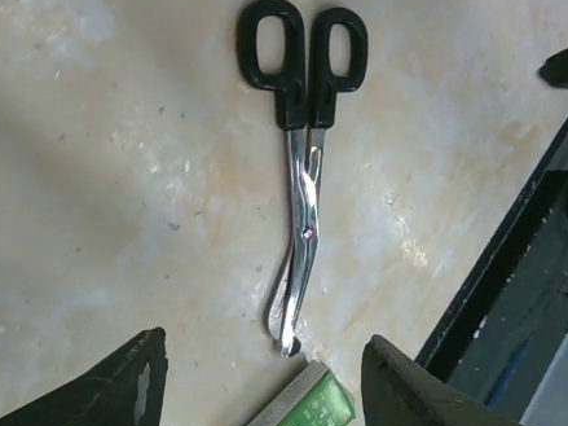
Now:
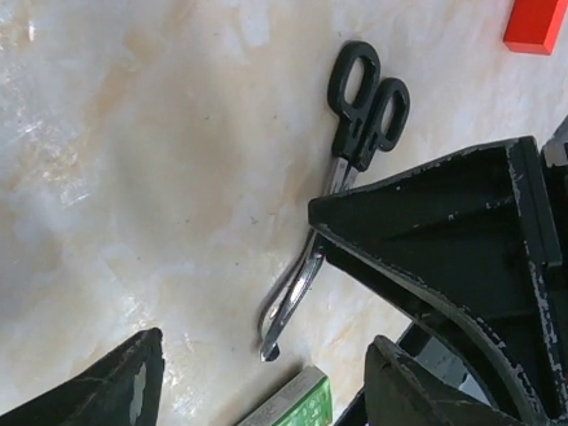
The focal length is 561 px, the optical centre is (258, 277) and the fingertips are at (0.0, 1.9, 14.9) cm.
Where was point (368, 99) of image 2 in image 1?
[302, 55]
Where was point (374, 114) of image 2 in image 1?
[316, 66]
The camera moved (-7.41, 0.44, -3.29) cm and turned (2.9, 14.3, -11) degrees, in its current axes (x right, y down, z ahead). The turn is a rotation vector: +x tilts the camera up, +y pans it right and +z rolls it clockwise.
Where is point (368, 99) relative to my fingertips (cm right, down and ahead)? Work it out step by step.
In image 1: (302, 55)
Lens distortion: small
Without the rotation = (302, 55) rotated by (-2.9, -14.3, 11) degrees = (201, 86)
Disparity in x = 201 - 368 = -167 px
Pixels from centre = 201 - 258 = -57 px
Depth = (focal length × move right - pixels from centre × move ahead) / disparity = (561 × (-7.41) - (-57) × (-3.29)) / (-167) = (-4157.01 - 187.53) / (-167) = -4344.54 / (-167) = 26.0 cm
Right of the camera = (x - centre x) × depth / focal length = (368 - 258) × 26.0 / 561 = 5.1 cm
Down from the camera = (y - centre y) × depth / focal length = (99 - 277) × 26.0 / 561 = -8.2 cm
Offset = (right, down, depth) - fingertips = (5.1, -8.2, 26.0) - (0.0, 1.9, 14.9) = (5.1, -10.1, 11.1) cm
Between the fingers? no
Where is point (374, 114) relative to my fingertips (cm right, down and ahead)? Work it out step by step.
In image 1: (316, 66)
Lens distortion: small
Without the rotation = (316, 66) rotated by (-2.9, -14.3, 11) degrees = (212, 100)
Disparity in x = 212 - 374 = -162 px
Pixels from centre = 212 - 258 = -46 px
Depth = (focal length × move right - pixels from centre × move ahead) / disparity = (561 × (-7.41) - (-46) × (-3.29)) / (-162) = (-4157.01 - 151.34) / (-162) = -4308.35 / (-162) = 26.6 cm
Right of the camera = (x - centre x) × depth / focal length = (374 - 258) × 26.6 / 561 = 5.5 cm
Down from the camera = (y - centre y) × depth / focal length = (114 - 277) × 26.6 / 561 = -7.7 cm
Offset = (right, down, depth) - fingertips = (5.5, -7.7, 26.6) - (0.0, 1.9, 14.9) = (5.5, -9.6, 11.7) cm
Between the fingers? no
